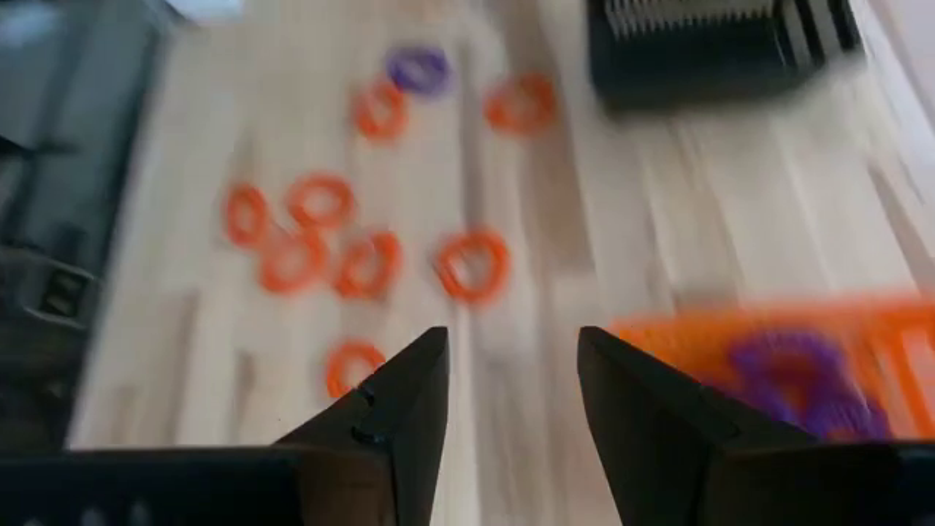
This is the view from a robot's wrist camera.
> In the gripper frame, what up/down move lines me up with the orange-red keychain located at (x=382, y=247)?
down 0.059 m
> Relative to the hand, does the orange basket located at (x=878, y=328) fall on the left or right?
right
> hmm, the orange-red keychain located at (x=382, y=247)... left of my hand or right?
left
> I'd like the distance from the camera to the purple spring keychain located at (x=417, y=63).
roughly 0.420 m
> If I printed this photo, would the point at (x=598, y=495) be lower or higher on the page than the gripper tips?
lower
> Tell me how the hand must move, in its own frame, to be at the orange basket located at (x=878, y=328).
right 0.196 m / down 0.060 m / forward 0.118 m
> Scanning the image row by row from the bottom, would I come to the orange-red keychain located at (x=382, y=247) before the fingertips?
no
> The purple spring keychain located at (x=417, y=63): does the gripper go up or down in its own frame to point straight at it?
up
